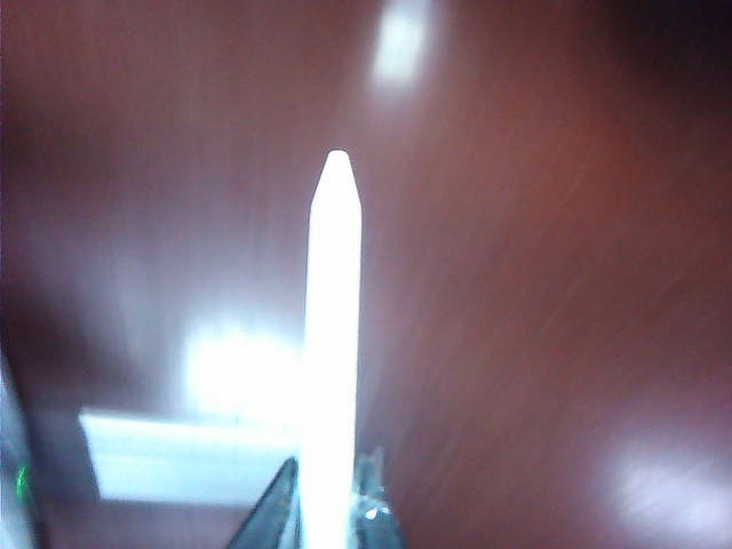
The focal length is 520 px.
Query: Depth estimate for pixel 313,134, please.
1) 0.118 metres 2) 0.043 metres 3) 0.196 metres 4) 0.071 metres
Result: 3)
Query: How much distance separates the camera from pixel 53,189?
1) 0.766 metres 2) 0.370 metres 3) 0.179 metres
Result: 3)
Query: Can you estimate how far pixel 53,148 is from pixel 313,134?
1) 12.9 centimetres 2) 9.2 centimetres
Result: 2)
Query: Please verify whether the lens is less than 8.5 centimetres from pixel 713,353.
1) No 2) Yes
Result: 1)
